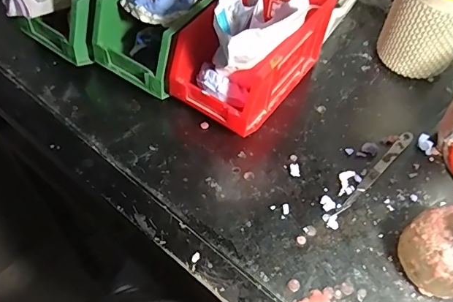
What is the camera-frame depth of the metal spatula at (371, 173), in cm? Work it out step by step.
Edge pixels: (411, 133), (332, 217)
Physical span parallel to the image plane ≈ 12.2 cm
Span in pixels = √((411 - 332)² + (217 - 133)²) = 115 px
Focal length ≈ 420 px
Depth = focal length × physical span / span in pixels = 420 × 12.2 / 115 = 44.6 cm
